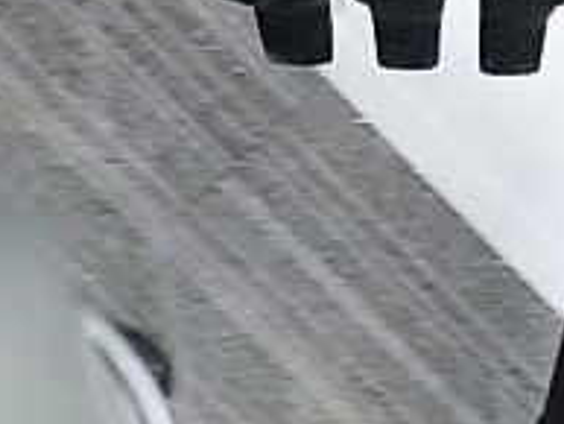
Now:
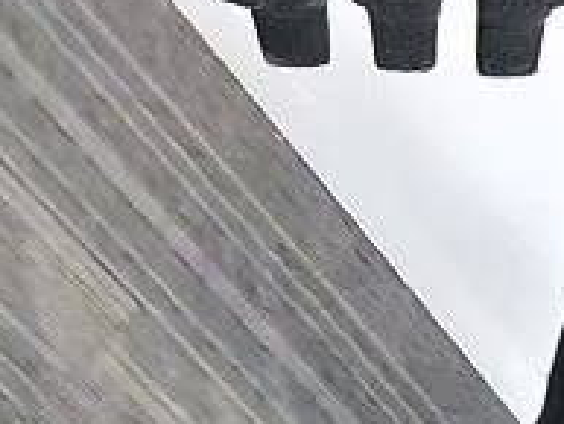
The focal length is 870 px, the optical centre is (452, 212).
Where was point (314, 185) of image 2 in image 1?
[542, 304]
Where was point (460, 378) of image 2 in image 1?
out of view
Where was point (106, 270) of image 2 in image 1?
[361, 408]
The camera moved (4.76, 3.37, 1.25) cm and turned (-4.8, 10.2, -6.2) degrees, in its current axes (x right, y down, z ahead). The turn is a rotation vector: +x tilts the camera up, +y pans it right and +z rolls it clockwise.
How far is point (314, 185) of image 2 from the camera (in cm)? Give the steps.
Same point in image 1: (542, 304)
Lens distortion: small
Corrected for the turn = (542, 304) rotated by (4.8, -10.2, 6.2) degrees = (380, 231)
Disparity in x = 380 - 314 = 66 px
Pixels from centre = 380 - 452 = -72 px
Depth = (focal length × move right - pixels from centre × move ahead) / disparity = (870 × 4.76 - (-72) × 1.25) / 66 = (4141.2 - (-90)) / 66 = 4231.2 / 66 = 64.1 cm
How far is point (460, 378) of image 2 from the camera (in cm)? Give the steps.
Same point in image 1: out of view, so can't triangulate
Estimated depth ≈ 68.0 cm
